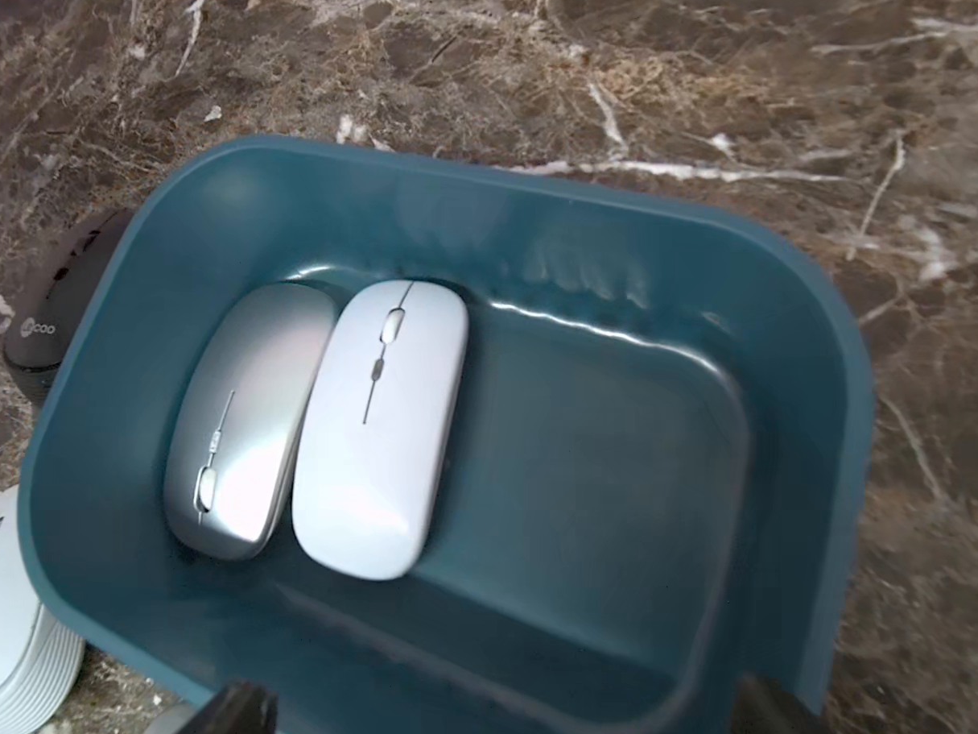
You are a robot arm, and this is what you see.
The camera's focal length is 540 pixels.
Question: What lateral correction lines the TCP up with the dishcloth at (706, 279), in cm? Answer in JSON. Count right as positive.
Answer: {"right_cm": null}

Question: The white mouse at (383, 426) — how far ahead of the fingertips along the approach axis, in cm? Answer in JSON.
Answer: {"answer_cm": 11.4}

